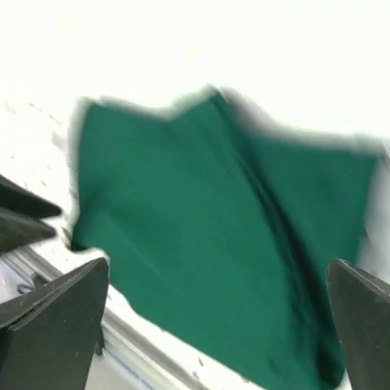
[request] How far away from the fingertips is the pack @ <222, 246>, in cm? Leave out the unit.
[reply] 12
